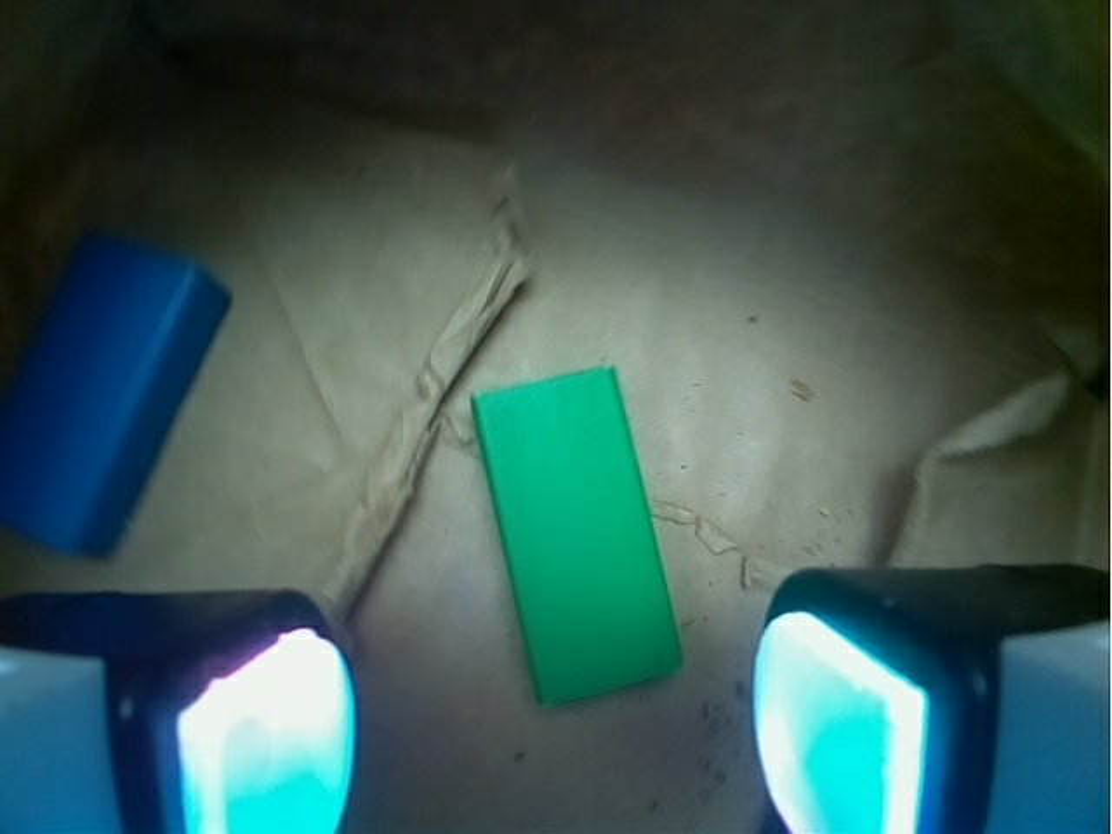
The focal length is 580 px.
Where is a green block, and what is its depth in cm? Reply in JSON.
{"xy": [596, 615], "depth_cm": 11.0}
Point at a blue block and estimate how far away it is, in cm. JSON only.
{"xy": [106, 372], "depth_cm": 11.1}
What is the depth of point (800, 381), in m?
0.133
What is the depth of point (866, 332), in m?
0.135
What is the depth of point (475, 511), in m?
0.124
